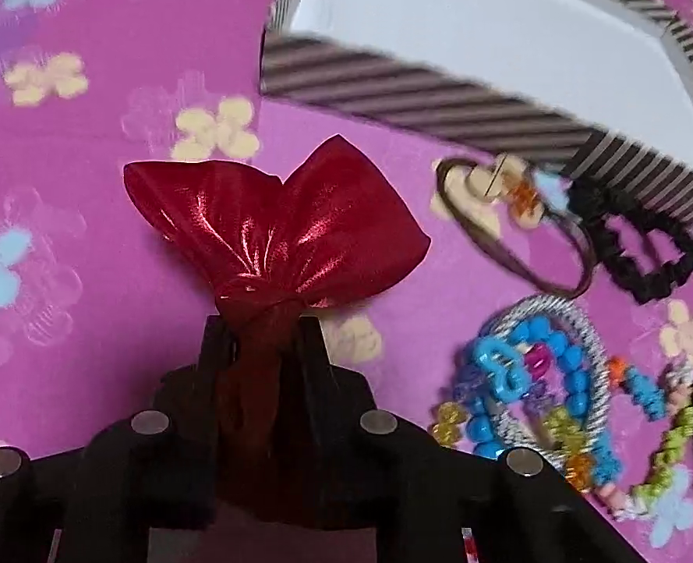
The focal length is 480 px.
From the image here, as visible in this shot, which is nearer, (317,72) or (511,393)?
(511,393)

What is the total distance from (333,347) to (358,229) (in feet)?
0.14

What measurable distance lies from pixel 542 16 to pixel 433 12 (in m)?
0.10

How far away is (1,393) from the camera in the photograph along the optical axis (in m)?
0.12

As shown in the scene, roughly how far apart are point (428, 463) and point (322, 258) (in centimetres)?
6.3

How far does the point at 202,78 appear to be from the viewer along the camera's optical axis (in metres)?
0.19

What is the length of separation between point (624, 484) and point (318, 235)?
156 millimetres

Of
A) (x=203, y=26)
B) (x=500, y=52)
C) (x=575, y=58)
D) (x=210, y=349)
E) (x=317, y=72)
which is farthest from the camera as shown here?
(x=575, y=58)

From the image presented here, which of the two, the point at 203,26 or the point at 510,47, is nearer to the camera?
the point at 203,26

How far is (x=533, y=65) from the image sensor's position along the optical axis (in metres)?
0.25

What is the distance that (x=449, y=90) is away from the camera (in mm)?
177

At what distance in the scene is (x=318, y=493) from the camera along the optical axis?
7.1cm

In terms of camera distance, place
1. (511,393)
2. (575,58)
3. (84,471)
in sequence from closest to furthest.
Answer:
(84,471) → (511,393) → (575,58)

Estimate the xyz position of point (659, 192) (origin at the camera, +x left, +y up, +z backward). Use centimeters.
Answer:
(-16.5, 3.9, -20.8)

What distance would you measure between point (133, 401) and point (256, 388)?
2.07 inches

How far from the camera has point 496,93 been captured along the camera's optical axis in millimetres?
174

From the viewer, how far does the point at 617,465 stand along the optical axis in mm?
148

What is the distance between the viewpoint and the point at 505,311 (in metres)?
0.17

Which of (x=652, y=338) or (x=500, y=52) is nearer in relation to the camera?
(x=652, y=338)

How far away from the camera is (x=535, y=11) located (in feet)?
0.95

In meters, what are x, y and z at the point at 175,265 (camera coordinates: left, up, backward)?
(0.057, 0.005, -0.153)

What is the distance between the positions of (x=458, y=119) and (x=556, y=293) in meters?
0.08

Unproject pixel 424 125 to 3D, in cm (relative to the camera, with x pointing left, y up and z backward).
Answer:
(-3.5, 6.5, -19.6)
